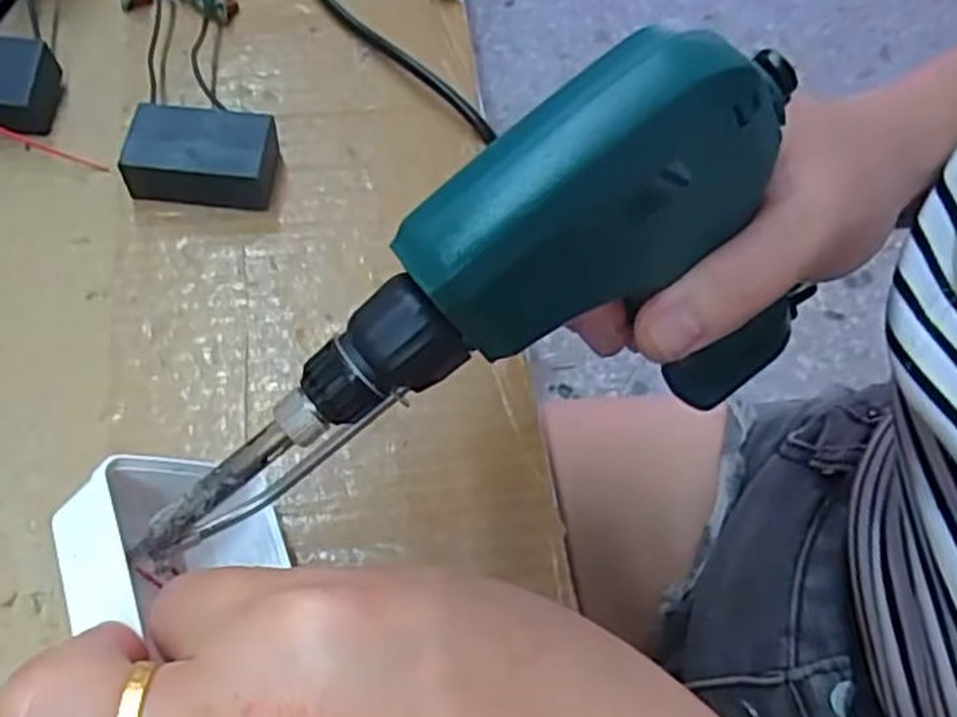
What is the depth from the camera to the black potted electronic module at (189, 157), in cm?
28.4
